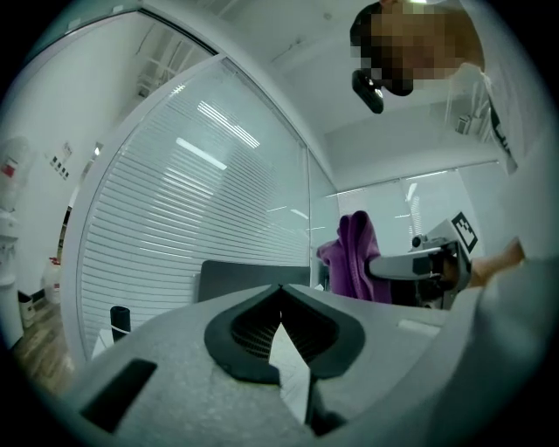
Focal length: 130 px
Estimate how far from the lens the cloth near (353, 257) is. 13.0 cm.
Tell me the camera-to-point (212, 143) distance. 53.2 cm.
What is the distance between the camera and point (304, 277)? 87.9 cm.
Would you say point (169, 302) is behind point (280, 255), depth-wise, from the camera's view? No.
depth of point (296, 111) 142.0 cm.
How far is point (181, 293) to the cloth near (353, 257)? 51.3 cm.
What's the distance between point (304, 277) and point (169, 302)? 78.7 cm.
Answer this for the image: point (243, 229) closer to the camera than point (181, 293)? No.
